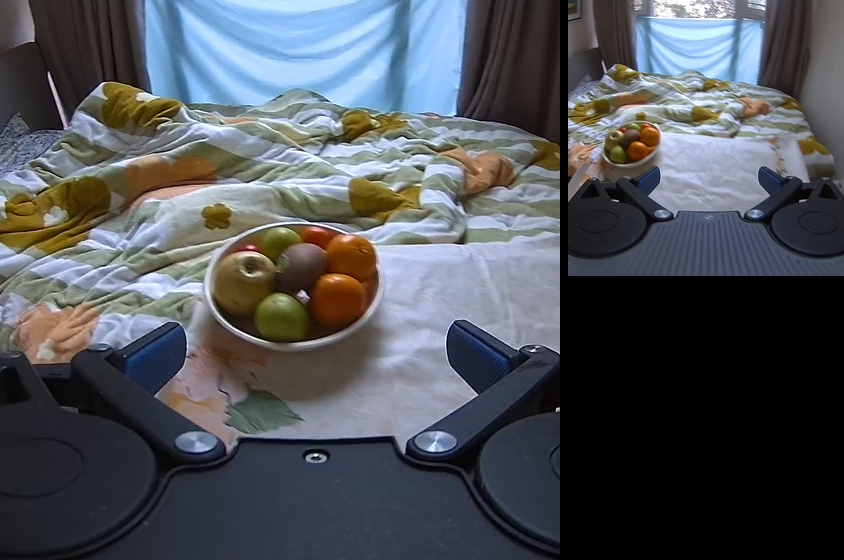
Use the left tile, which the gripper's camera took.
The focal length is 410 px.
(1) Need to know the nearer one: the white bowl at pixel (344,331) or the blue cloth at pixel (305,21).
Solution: white bowl
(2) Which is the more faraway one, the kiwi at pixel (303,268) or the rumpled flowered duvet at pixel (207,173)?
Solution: rumpled flowered duvet
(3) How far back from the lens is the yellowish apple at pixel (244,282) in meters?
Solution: 0.393
